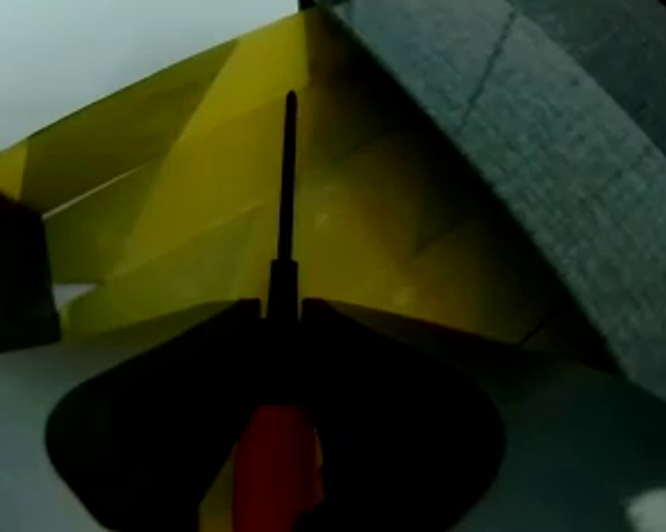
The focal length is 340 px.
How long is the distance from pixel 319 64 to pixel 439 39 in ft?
0.208

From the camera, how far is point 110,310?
0.418 feet

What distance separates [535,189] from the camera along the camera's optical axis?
7.9 cm

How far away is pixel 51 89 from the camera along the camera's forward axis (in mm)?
145

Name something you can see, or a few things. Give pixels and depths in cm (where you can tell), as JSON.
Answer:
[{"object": "yellow drawer", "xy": [167, 162], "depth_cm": 13.7}, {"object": "black shaft", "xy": [285, 201]}]

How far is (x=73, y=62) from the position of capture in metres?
0.149

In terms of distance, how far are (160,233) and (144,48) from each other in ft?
0.389

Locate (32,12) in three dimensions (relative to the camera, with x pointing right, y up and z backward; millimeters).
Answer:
(-242, 182, -158)

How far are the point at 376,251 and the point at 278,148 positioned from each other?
2.31 inches

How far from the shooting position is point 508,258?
0.437 ft

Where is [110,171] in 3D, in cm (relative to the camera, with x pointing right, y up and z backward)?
(-9.8, 3.6, -12.9)

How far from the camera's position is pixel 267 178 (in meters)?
0.137

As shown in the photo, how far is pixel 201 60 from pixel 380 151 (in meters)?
0.082

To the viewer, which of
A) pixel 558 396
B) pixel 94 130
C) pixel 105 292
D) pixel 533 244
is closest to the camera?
pixel 558 396

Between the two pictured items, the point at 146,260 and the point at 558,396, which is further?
the point at 146,260

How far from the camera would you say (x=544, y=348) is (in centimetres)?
12.8

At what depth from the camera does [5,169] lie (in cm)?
9.4
